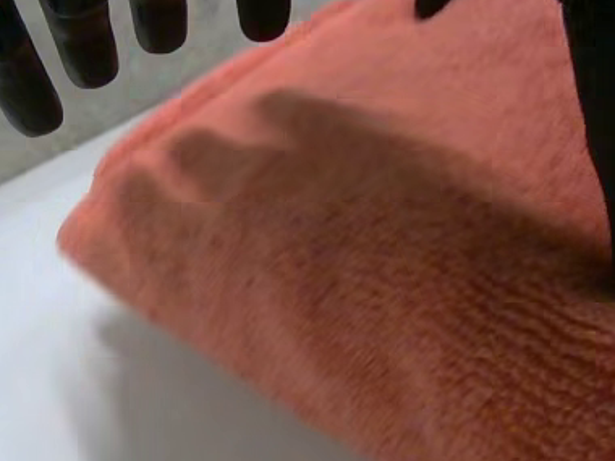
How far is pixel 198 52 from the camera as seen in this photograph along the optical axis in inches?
26.83

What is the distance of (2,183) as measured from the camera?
60.5 centimetres

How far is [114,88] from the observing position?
64.2cm

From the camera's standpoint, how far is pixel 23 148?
60.9cm

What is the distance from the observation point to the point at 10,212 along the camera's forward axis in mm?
467
